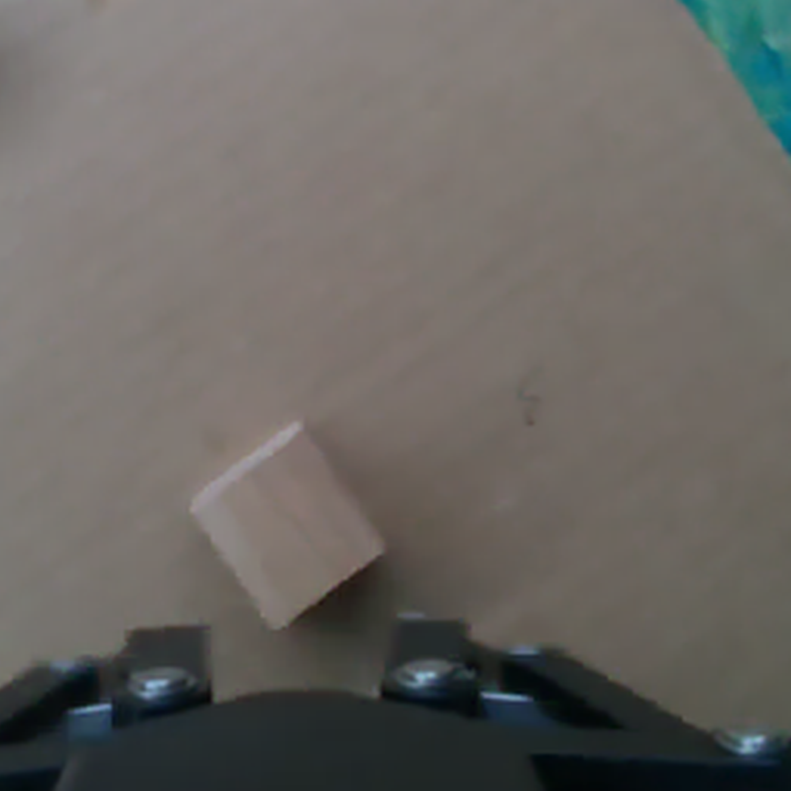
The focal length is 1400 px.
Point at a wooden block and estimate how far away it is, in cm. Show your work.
Position in the image: (280, 513)
Edge pixels: (242, 463), (331, 590)
Apparent span = sqrt((331 - 242)^2 + (590 - 463)^2) = 155 px
Physical span ≈ 3.1 cm
Depth = focal length * physical span / apparent span = 1400 * 3.1 / 155 = 28.0 cm
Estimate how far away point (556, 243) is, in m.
0.317
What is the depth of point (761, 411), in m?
0.317
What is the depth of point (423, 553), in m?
0.311
